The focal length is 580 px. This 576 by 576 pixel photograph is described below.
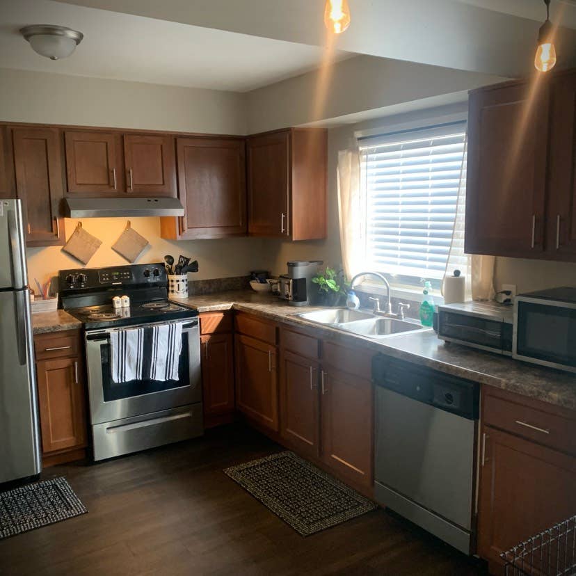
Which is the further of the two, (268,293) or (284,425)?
(268,293)

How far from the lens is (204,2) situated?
1773 mm

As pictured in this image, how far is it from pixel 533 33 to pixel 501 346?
1285mm

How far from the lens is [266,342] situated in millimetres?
3758

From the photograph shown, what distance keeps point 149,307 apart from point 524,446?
263cm

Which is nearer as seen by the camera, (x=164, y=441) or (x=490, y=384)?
(x=490, y=384)

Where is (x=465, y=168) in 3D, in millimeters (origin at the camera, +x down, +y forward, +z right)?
(-630, 3057, 935)

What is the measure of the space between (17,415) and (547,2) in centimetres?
321

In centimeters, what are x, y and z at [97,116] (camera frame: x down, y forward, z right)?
(-113, 380, -125)

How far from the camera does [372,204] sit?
377cm

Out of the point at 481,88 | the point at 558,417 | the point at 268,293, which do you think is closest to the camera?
the point at 558,417

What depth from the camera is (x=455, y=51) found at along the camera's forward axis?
2254 mm

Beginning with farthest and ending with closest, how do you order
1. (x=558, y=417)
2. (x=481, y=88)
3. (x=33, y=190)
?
(x=33, y=190)
(x=481, y=88)
(x=558, y=417)

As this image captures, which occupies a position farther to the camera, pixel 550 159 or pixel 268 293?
pixel 268 293

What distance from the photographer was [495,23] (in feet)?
7.21

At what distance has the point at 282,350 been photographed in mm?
3609

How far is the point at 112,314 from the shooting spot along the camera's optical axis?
147 inches

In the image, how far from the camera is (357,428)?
3053 mm

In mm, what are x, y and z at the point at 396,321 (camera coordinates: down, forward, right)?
(194, 3398, 635)

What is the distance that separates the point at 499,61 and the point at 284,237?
6.55ft

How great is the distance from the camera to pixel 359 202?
3.80m

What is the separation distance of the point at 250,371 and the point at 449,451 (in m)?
1.77

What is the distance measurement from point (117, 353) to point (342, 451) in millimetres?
1462
